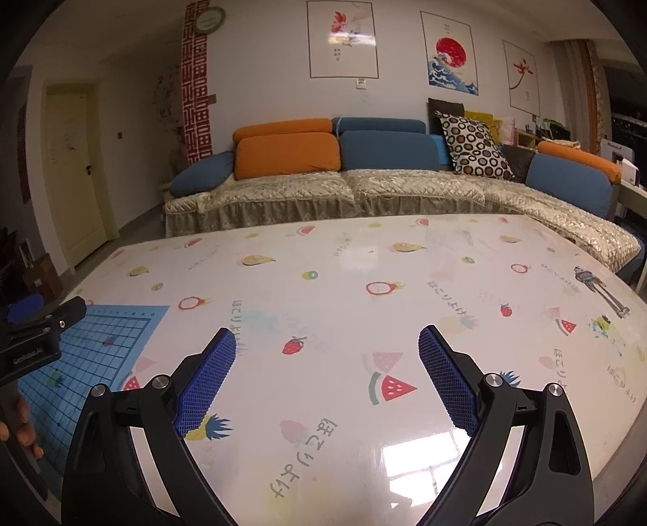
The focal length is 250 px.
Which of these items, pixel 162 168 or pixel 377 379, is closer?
pixel 377 379

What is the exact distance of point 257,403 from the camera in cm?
19.4

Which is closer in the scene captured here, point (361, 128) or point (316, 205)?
point (316, 205)

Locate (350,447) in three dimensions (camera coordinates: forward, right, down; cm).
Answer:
(15.4, 1.9, 14.4)

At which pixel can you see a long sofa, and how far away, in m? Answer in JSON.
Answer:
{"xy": [364, 190], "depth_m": 1.122}

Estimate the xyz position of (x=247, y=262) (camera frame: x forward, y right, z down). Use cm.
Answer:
(43.5, -14.2, -0.1)

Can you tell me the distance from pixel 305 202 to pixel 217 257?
70.9cm

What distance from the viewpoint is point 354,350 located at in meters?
0.249

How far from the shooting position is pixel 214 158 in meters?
1.519

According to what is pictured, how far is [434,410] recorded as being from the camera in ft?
0.572

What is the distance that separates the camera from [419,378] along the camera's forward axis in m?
0.207

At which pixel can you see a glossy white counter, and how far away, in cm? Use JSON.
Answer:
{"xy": [344, 259], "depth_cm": 42.5}

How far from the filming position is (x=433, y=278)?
0.356m

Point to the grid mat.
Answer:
(93, 356)

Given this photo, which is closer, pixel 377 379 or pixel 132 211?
pixel 377 379

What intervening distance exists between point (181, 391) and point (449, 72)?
8.707 feet

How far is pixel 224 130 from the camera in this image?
5.786 ft

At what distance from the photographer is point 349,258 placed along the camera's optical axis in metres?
0.427

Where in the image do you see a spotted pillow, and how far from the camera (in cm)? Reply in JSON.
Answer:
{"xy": [473, 146], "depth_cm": 150.7}

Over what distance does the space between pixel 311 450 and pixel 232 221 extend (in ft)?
3.680

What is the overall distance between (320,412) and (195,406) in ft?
0.483
